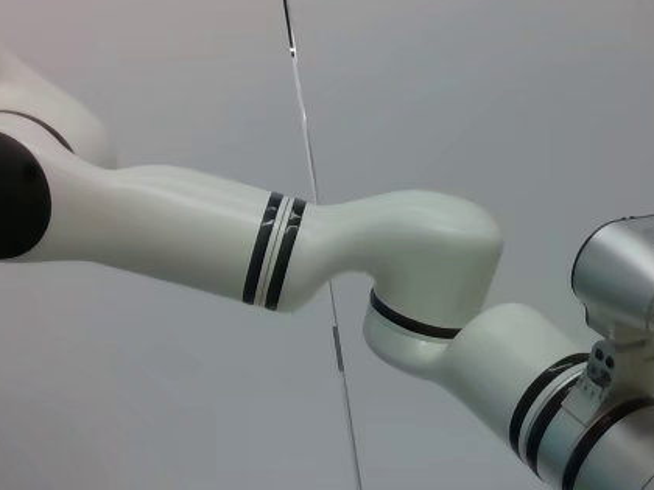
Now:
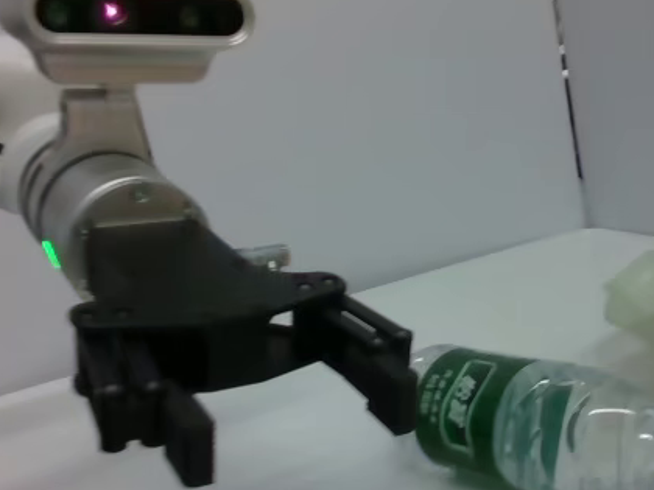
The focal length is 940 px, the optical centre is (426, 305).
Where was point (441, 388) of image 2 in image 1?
out of view
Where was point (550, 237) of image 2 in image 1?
out of view
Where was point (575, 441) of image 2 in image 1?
out of view
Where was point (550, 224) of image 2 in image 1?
out of view
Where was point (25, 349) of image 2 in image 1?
out of view
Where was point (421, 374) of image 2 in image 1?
out of view
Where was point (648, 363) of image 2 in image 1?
out of view
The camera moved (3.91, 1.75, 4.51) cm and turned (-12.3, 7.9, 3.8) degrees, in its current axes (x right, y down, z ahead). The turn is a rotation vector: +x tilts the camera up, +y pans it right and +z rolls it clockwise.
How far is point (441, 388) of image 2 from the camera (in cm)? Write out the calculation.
Match in image 1: out of view, so can't triangulate
Estimated depth ~ 43.7 cm
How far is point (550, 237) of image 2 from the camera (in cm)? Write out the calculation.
Match in image 1: out of view, so can't triangulate
Estimated depth ~ 96.0 cm
